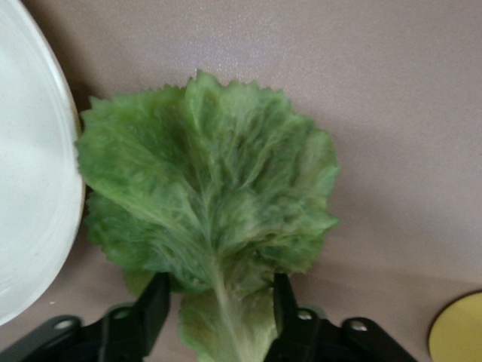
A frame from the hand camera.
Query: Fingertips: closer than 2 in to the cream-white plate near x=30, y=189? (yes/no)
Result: No.
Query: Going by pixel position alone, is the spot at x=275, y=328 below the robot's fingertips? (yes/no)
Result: Yes.
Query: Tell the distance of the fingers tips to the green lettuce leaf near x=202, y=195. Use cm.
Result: 7.1 cm.
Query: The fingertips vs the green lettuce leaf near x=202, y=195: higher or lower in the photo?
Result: Lower.
